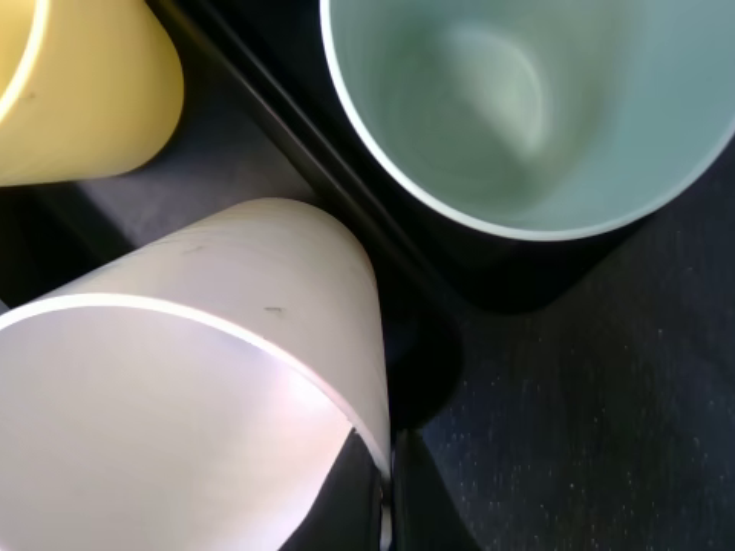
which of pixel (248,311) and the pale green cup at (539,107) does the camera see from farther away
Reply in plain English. The pale green cup at (539,107), I'd say.
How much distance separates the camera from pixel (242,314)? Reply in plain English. Pixel (242,314) sits about 76 mm away.
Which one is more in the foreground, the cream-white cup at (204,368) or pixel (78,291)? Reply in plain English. Closer: pixel (78,291)
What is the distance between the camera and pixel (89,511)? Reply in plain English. 106 mm, roughly.
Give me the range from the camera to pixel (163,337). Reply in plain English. Maybe 136 mm.
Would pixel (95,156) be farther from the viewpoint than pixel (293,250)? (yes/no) Yes
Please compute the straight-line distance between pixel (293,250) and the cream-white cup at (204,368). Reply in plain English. Approximately 53 mm.
